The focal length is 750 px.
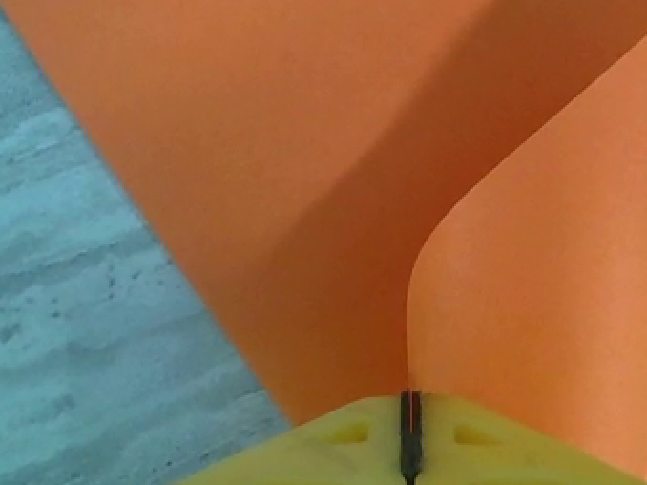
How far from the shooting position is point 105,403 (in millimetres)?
111

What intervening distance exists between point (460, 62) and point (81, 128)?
0.180 ft

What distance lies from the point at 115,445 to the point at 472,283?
0.055 m

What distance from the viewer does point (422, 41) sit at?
0.353 ft

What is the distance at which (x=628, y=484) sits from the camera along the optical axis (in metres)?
0.068

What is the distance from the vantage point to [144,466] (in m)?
0.113

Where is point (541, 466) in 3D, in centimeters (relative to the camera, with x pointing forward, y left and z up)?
(7.2, -2.1, -2.1)

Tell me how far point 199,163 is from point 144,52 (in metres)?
0.017

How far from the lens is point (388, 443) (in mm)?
78

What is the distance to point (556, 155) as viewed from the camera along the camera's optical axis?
9.9 centimetres

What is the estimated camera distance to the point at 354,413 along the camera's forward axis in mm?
86

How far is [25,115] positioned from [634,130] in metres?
0.084

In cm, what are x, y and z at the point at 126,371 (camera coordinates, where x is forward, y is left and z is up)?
(11.1, 2.7, -1.8)

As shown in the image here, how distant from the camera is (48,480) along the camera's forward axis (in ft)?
0.367

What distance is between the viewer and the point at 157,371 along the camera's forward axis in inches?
4.37

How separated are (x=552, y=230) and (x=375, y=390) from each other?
3.6cm

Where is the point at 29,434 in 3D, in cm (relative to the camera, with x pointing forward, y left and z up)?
(11.1, 4.0, -2.6)

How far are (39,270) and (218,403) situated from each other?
0.031 metres
